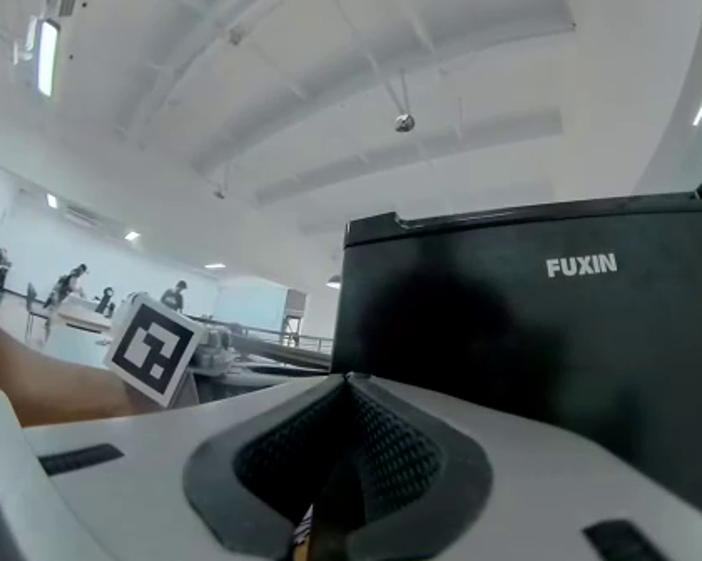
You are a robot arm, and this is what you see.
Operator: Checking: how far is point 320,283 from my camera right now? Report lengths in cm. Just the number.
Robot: 611.9
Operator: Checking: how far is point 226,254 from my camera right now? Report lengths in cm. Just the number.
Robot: 505.8
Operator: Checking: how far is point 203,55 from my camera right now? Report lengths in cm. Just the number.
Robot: 173.2
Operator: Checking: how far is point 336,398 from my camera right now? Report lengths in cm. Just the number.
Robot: 10.5
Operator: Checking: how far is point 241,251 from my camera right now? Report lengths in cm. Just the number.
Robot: 526.7
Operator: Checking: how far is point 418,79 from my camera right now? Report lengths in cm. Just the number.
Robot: 210.4
